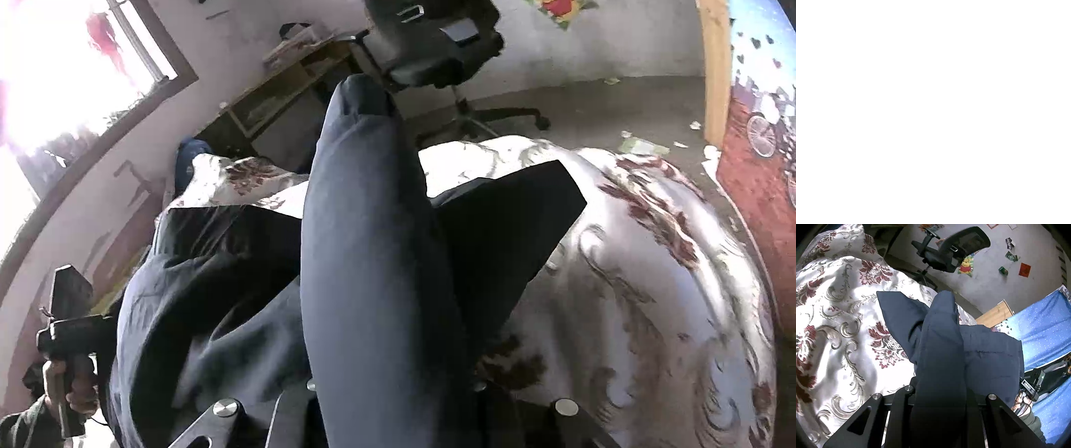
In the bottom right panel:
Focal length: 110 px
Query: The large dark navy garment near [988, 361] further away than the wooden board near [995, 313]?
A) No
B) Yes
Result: A) No
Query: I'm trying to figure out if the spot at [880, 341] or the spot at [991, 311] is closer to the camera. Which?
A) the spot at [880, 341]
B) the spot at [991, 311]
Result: A) the spot at [880, 341]
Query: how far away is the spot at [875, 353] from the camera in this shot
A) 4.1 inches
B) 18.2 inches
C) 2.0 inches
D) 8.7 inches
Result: D) 8.7 inches
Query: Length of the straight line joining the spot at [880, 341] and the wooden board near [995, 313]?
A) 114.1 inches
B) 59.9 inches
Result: B) 59.9 inches
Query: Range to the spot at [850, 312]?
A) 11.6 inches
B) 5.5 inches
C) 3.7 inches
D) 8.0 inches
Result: D) 8.0 inches
